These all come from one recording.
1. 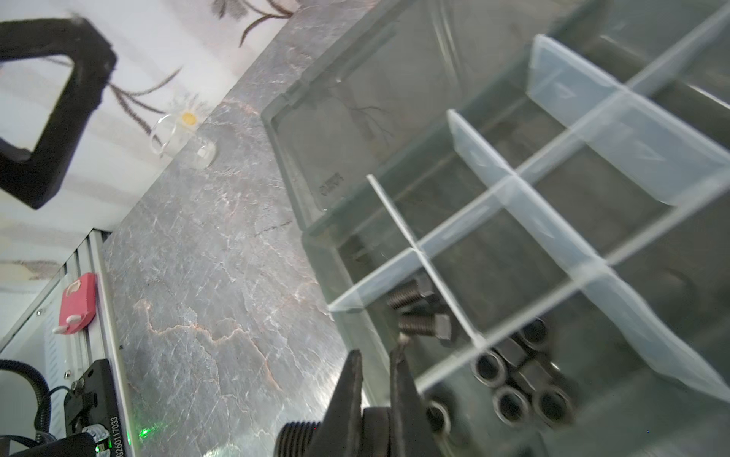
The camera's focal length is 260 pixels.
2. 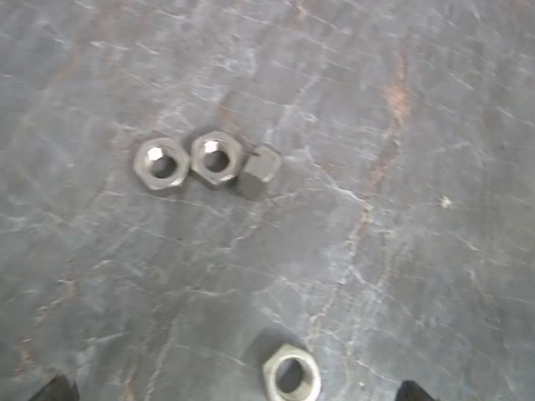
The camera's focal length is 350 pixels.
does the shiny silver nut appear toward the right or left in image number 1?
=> Right.
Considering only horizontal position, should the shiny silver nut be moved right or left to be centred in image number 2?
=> Right.
